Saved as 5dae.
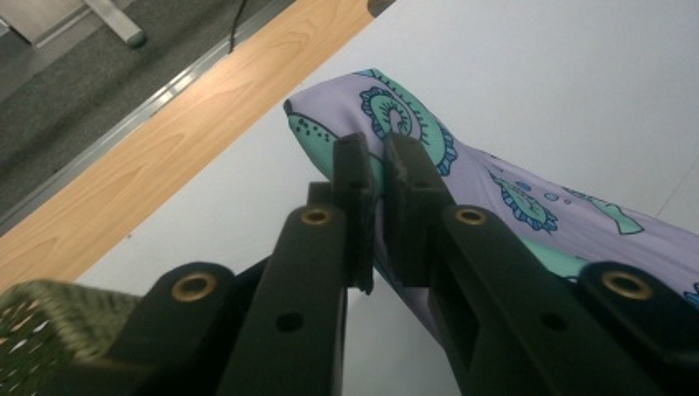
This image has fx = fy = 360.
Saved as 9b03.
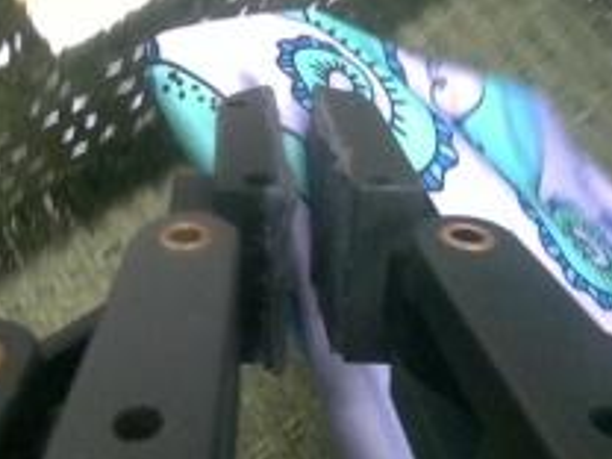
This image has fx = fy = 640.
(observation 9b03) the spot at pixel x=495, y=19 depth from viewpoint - 23 cm
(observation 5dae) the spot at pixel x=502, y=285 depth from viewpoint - 6 cm
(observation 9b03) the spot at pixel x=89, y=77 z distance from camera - 18 cm
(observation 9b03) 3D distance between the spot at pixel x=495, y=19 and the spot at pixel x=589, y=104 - 4 cm
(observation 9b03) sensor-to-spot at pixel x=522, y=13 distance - 23 cm
